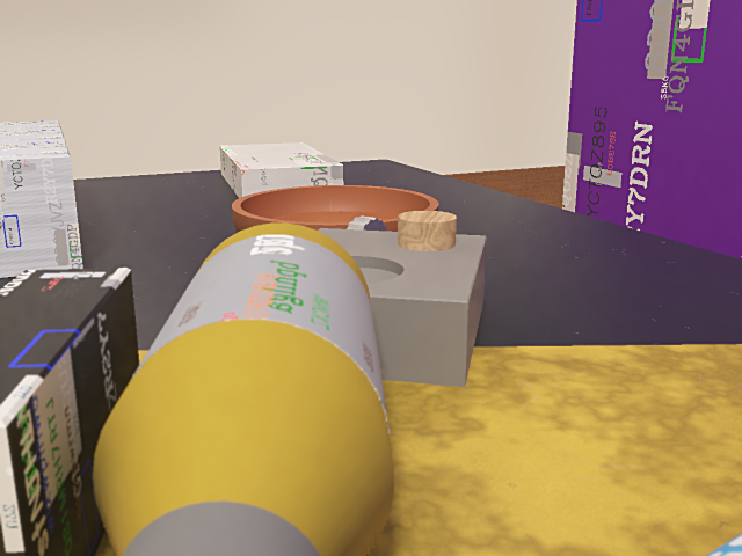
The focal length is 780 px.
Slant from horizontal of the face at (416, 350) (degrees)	90
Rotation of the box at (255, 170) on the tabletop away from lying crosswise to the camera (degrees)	73
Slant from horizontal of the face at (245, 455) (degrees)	28
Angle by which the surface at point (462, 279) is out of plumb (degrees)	90
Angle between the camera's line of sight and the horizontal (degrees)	17
